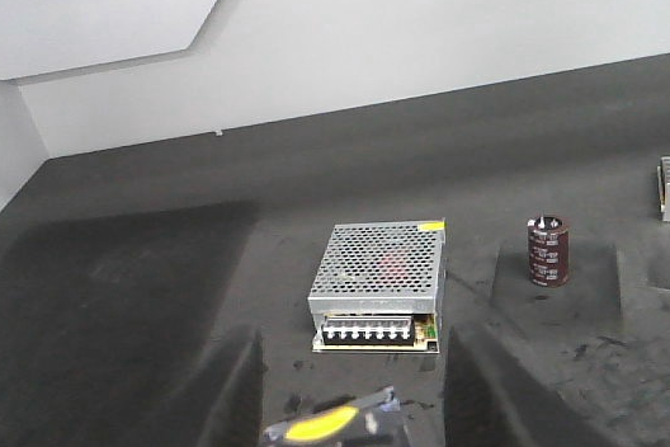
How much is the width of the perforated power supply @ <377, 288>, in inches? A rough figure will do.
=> Approx. 4 in.
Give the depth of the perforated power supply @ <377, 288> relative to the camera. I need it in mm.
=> Approx. 469 mm.
